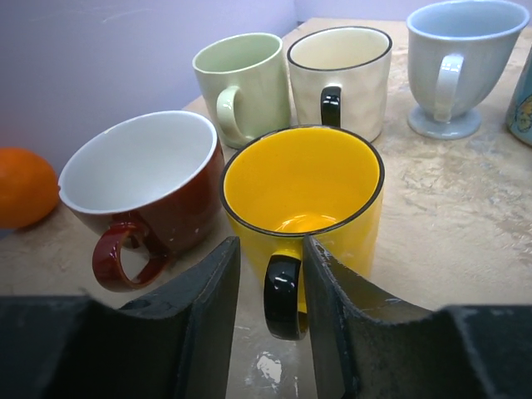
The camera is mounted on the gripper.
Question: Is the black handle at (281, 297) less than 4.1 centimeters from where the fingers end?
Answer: yes

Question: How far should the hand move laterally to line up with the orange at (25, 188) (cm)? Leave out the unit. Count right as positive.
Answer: -21.9

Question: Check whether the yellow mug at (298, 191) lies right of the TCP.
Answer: yes

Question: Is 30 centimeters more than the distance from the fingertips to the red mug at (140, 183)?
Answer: yes

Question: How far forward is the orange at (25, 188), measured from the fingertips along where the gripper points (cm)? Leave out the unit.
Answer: 11.3

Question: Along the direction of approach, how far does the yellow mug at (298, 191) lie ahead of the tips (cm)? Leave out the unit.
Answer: 7.2

